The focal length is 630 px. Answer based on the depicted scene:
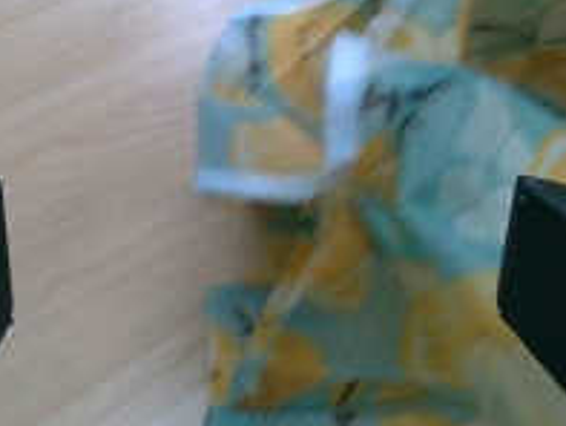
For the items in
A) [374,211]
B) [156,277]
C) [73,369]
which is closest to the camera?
[374,211]

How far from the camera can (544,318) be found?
3.71 inches

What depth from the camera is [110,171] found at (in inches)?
10.36

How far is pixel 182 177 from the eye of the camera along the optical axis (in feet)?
0.867

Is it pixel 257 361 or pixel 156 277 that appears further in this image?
pixel 156 277

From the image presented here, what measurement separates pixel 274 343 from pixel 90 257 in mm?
91

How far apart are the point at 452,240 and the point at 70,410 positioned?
13.3cm

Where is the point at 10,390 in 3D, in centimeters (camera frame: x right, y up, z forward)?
(-9.3, -6.1, 20.5)

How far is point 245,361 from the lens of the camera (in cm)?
19.8

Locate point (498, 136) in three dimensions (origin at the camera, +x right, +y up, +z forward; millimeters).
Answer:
(52, 19, 163)

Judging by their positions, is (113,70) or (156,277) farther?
(113,70)

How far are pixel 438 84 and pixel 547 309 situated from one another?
7.4cm

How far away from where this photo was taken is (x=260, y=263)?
24.3 cm

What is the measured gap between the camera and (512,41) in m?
0.250

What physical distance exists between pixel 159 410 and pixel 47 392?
0.128 ft

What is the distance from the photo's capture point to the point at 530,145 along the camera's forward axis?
0.163m

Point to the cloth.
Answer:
(380, 248)

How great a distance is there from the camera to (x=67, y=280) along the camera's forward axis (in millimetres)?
231
